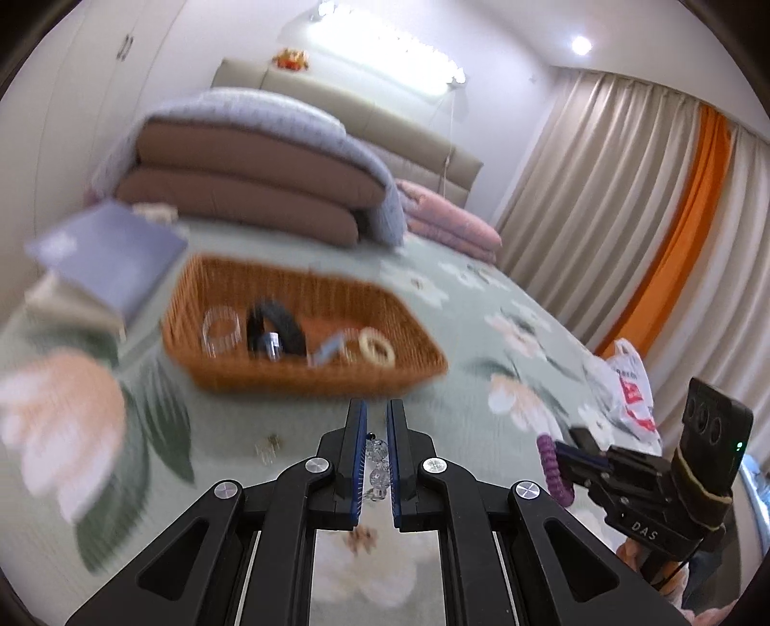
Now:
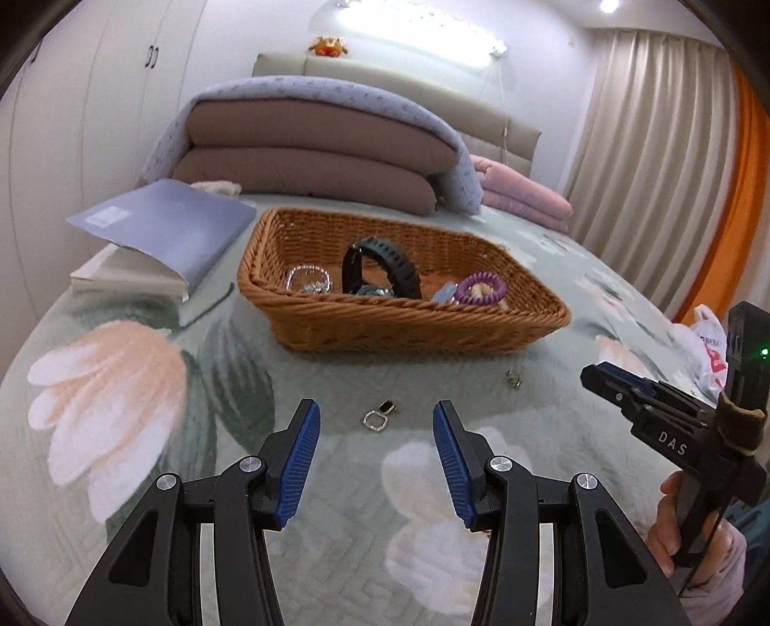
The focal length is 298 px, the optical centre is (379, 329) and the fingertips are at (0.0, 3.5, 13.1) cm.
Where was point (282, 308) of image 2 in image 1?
[193, 365]
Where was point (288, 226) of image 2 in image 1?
[209, 274]
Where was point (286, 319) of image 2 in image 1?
[197, 372]
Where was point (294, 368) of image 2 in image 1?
[206, 406]
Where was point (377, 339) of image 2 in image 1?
[270, 387]
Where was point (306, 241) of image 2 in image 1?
[224, 286]
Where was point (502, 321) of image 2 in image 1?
[374, 377]
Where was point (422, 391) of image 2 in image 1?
[306, 429]
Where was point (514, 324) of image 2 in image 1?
[387, 378]
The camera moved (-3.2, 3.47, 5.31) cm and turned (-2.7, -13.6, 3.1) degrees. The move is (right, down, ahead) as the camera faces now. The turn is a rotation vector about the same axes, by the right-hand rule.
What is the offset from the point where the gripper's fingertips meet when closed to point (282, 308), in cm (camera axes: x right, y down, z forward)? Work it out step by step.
In image 1: (193, 365)
Lens distortion: too large to triangulate
Estimated depth ≈ 16.0 cm
Right of the camera ≈ -5.4 cm
Down from the camera ≈ -1.2 cm
From the fingertips = (right, down, depth) - fingertips = (-5.4, -1.2, 16.0) - (0.0, 3.5, 13.1) = (-5.4, -4.7, 2.9) cm
Would the fingertips close on that exact spot? no
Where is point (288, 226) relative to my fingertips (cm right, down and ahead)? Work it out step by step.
In image 1: (209, 274)
Lens distortion: large, but it has little effect on this depth
With the camera's turn undone = (209, 274) rotated by (2.7, 13.6, -3.1) degrees = (289, 272)
Shift in y = 272 - 226 = 46 px
Pixels from centre = 272 - 329 = -57 px
Depth = (focal length · move down - pixels from centre · move ahead) / shift = (298 · 3.47 - (-57) · 5.31) / 46 = (1034.06 - (-302.67)) / 46 = 1336.73 / 46 = 29.1 cm
Right of the camera ≈ -9.6 cm
Down from the camera ≈ -10.9 cm
From the fingertips = (right, down, depth) - fingertips = (-9.6, -10.9, 29.1) - (0.0, 3.5, 13.1) = (-9.6, -14.4, 16.0) cm
Would the fingertips close on that exact spot? no
